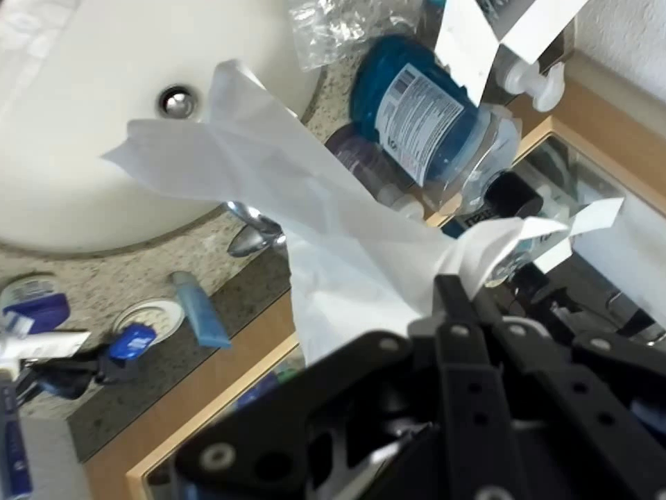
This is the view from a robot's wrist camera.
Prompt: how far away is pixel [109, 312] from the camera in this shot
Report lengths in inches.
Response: 26.1 inches

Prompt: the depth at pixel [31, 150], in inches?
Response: 22.7 inches

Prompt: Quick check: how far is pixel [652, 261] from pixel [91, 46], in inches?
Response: 31.3 inches

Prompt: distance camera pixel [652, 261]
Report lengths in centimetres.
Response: 74.3 centimetres

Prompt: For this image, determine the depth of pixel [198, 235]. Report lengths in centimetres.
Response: 64.7 centimetres

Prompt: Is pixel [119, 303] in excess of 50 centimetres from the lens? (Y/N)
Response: Y

